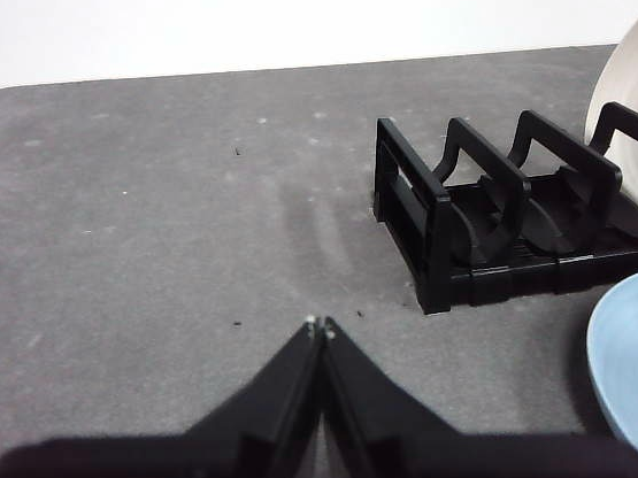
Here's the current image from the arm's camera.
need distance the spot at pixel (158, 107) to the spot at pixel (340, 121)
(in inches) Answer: ~8.8 inches
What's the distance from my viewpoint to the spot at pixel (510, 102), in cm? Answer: Roughly 60.6 centimeters from the viewpoint.
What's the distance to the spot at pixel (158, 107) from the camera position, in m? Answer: It's about 0.621 meters away.
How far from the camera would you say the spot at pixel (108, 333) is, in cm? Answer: Maybe 30.2 centimeters.
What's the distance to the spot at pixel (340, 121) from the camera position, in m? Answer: Depth: 0.573 meters.
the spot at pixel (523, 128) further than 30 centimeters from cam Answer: yes
